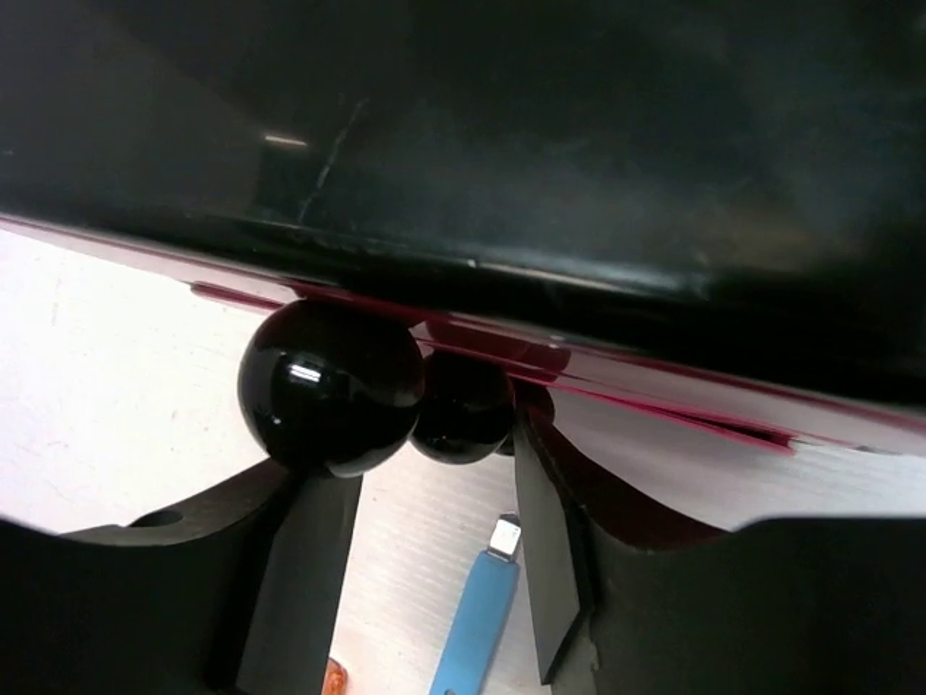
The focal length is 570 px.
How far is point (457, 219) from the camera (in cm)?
5.7
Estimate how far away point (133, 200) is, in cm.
7.1
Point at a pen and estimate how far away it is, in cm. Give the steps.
Pixel: (470, 624)
Edge pixels: (459, 600), (508, 617)
Size in the image = sqrt((508 - 459)^2 + (617 - 600)^2) = 52 px
Real size ≈ 2.1 cm
Depth = focal length * real size / size in the image = 570 * 2.1 / 52 = 23.0 cm
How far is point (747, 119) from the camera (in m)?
0.048
